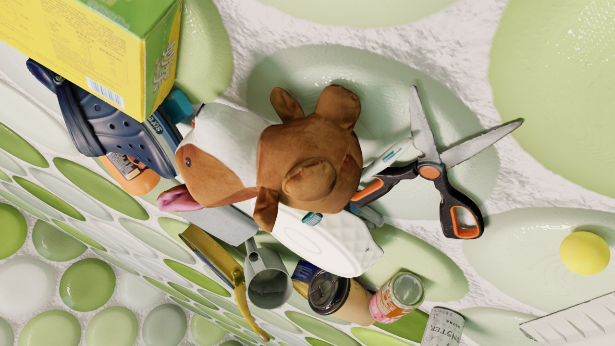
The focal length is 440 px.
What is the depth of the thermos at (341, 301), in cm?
80.3
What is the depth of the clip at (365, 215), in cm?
55.8
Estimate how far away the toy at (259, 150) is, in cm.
41.8
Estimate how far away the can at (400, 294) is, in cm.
72.3
